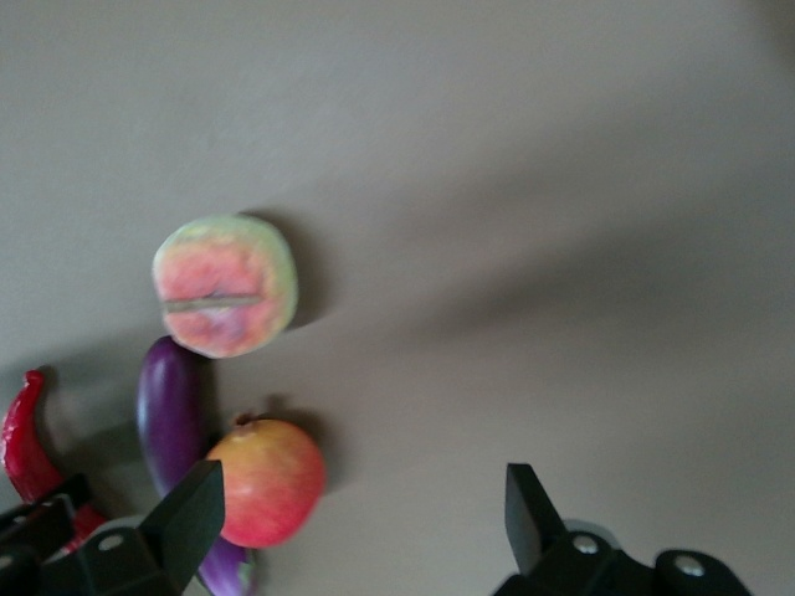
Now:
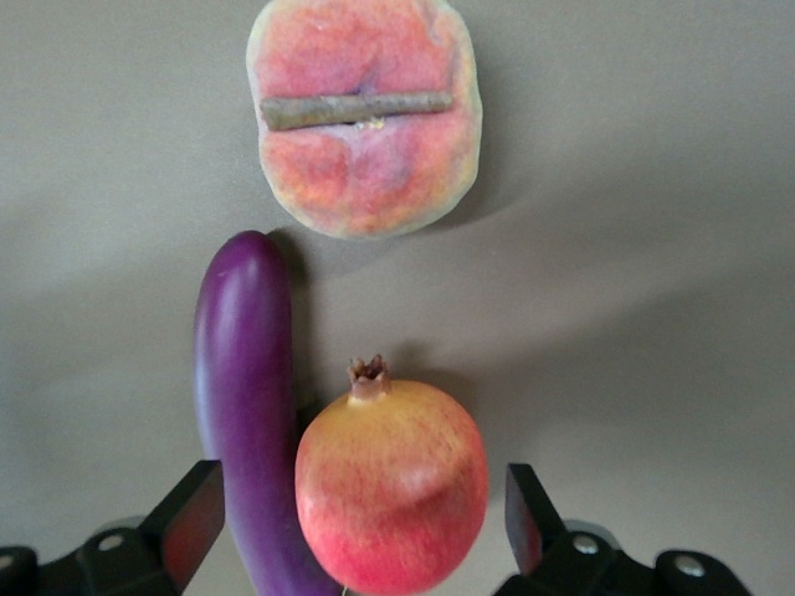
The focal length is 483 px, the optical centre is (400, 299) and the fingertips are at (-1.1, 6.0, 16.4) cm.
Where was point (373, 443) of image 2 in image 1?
[241, 464]
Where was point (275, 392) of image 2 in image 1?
[191, 432]
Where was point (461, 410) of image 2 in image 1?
[303, 438]
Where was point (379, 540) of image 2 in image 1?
[246, 517]
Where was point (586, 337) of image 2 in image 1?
[382, 389]
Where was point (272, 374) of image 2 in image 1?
[188, 421]
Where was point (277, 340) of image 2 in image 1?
[189, 401]
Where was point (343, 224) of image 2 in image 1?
[214, 353]
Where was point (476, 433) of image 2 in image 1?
[310, 452]
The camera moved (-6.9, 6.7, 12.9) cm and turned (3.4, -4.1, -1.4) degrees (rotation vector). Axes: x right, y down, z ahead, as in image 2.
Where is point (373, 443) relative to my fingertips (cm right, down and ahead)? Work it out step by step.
In image 1: (241, 464)
Lens distortion: small
Corrected for the turn = (241, 464) rotated by (-3.4, 4.1, 1.4) degrees = (271, 489)
Shift in x = 271 - 373 = -102 px
Pixels from centre = 271 - 400 = -129 px
Depth = (focal length · move right - pixels from centre · move ahead) / shift = (483 · (-6.9) - (-129) · 12.9) / (-102) = (-3332.7 - (-1664.1)) / (-102) = -1668.6 / (-102) = 16.4 cm
Right of the camera = (x - centre x) · depth / focal length = (373 - 400) · 16.4 / 483 = -0.9 cm
Down from the camera = (y - centre y) · depth / focal length = (443 - 299) · 16.4 / 483 = 4.9 cm
Offset = (right, down, depth) - fingertips = (-0.9, 4.9, 16.4) - (-1.1, 6.0, 16.4) = (0.2, -1.1, 0.0) cm
Would closing now pinch that exact spot? maybe
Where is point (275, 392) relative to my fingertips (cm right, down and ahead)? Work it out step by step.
In image 1: (191, 432)
Lens distortion: small
Corrected for the turn = (191, 432) rotated by (-3.4, 4.1, 1.4) degrees = (224, 454)
Shift in y = 454 - 392 = 62 px
Pixels from centre = 454 - 299 = 155 px
Depth = (focal length · move down - pixels from centre · move ahead) / shift = (483 · 6.7 - 155 · 12.9) / 62 = (3236.1 - 1999.5) / 62 = 1236.6 / 62 = 19.9 cm
Right of the camera = (x - centre x) · depth / focal length = (275 - 400) · 19.9 / 483 = -5.2 cm
Down from the camera = (y - centre y) · depth / focal length = (392 - 299) · 19.9 / 483 = 3.8 cm
Offset = (right, down, depth) - fingertips = (-5.2, 3.8, 19.9) - (-1.1, 6.0, 16.4) = (-4.1, -2.2, 3.5) cm
Would closing now pinch that exact spot? no
